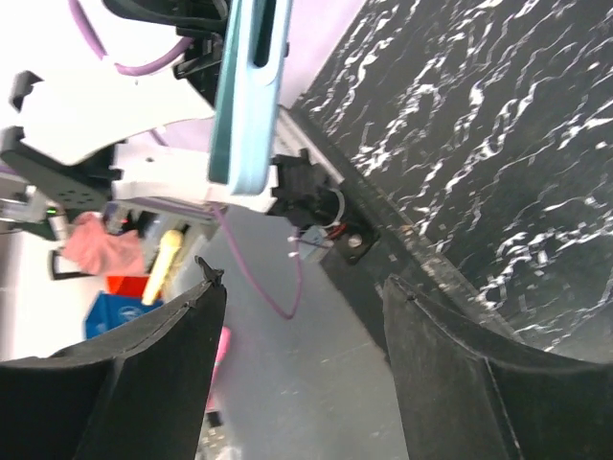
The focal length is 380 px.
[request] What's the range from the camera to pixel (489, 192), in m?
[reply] 0.447 metres.
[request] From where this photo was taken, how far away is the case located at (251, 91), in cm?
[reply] 10.0 centimetres.
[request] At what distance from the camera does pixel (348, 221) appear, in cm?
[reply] 58.8 centimetres.
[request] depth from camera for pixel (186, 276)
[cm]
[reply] 94.4 centimetres.
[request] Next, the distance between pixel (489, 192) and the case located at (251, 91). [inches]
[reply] 16.5 inches.
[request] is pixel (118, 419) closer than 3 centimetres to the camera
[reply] No.
